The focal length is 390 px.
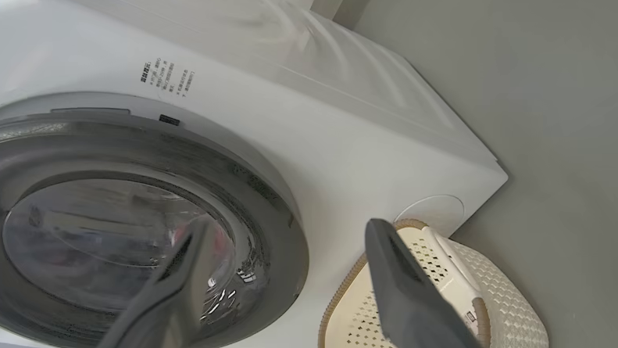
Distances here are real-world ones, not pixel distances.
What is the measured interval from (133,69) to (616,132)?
54.1 centimetres

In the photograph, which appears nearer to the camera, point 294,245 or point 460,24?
point 294,245

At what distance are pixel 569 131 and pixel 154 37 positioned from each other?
51.5 cm

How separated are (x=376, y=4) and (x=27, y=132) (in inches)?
39.35

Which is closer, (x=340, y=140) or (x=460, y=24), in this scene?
(x=340, y=140)

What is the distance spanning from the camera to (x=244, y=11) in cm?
54.3

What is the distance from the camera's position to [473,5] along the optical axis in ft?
2.51

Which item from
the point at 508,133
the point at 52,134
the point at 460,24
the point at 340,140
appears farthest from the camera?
the point at 460,24

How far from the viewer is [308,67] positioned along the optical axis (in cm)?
48.6

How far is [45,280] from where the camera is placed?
521 mm

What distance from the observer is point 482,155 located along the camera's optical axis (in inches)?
22.31

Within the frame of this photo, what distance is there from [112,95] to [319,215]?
291 millimetres

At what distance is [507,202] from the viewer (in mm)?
573

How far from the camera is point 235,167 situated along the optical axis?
389 millimetres

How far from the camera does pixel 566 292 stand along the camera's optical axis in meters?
0.47

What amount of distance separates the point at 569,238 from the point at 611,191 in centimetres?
6.9

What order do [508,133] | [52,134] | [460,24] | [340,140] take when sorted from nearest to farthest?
[52,134] → [340,140] → [508,133] → [460,24]

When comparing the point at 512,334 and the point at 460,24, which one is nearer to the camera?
the point at 512,334

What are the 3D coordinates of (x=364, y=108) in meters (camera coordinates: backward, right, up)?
(-0.474, 0.064, 0.077)

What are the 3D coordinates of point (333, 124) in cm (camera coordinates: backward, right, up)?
(-44.2, 2.6, 5.4)

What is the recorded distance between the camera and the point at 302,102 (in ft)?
1.37

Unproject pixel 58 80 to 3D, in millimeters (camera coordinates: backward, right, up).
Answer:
(-355, -239, 89)
